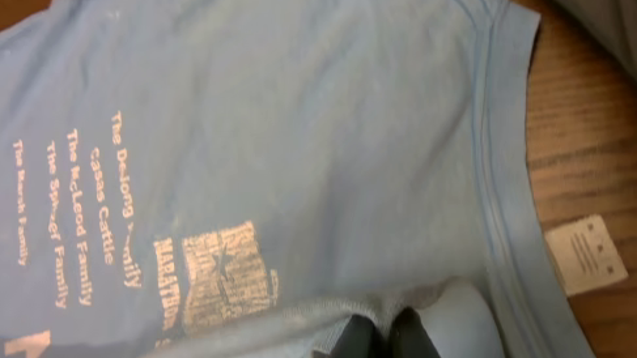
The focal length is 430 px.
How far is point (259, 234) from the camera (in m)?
0.218
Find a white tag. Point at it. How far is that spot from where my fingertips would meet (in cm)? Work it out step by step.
Where the fingertips would meet: pixel (382, 330), depth: about 9.5 cm
White tag: pixel (586, 256), depth: about 16.7 cm
Ahead = object depth - fingertip depth = 16.7 - 9.5 = 7.2 cm
Right of the fingertips: about 8.1 cm
Down from the fingertips: about -0.2 cm
Distance = sqrt(ahead^2 + right^2 + down^2) = sqrt(7.2^2 + 8.1^2 + (-0.2)^2) = 10.8 cm
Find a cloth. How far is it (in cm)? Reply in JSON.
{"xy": [246, 143], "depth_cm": 23.1}
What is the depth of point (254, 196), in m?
0.223
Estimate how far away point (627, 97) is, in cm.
17.2
